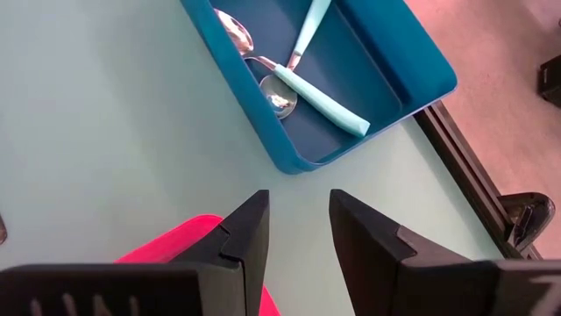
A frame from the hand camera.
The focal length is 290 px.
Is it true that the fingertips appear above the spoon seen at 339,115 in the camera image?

No

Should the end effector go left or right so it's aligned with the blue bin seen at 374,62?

Right

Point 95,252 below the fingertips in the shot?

Yes

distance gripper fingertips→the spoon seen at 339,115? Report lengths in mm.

Roughly 191 mm

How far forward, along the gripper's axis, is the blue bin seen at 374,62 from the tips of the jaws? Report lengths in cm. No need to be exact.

Roughly 25 cm

